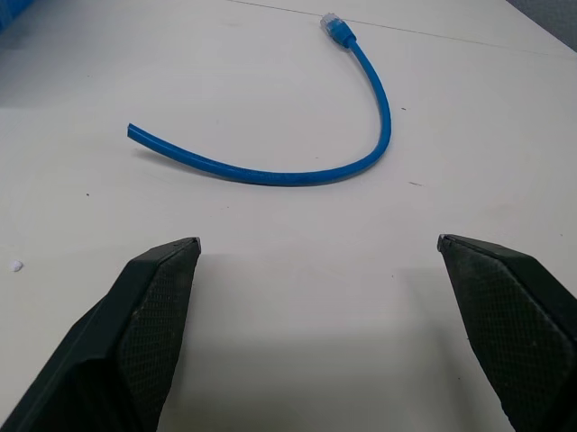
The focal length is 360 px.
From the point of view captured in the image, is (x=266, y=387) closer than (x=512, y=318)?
No

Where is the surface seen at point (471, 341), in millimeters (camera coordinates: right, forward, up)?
(45, 84, -30)

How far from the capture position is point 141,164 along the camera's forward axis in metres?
0.139

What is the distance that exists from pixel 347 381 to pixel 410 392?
1.8 centimetres

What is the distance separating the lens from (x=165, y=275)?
7.5 cm

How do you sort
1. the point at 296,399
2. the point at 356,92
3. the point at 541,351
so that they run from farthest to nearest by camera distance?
the point at 356,92
the point at 296,399
the point at 541,351

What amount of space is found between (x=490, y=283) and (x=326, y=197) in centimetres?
7.8

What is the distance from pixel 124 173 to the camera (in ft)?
0.442

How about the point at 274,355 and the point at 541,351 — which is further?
the point at 274,355

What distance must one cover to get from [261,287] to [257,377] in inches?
1.08

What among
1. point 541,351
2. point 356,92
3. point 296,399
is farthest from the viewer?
point 356,92

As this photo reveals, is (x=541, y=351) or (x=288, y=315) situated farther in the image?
(x=288, y=315)

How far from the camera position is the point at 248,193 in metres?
0.140

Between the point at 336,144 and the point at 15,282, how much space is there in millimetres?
134

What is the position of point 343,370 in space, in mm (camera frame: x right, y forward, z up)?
(17, 101, -44)

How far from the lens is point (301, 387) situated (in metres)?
0.097

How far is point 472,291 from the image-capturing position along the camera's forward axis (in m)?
0.084

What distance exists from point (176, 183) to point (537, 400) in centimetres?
12.2

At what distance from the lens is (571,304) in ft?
0.205

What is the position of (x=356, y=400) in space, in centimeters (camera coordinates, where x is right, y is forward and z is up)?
(2.0, 9.7, -5.1)

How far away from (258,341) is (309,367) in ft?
0.053

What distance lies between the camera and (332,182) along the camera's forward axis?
15.2 cm

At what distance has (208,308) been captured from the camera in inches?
4.16
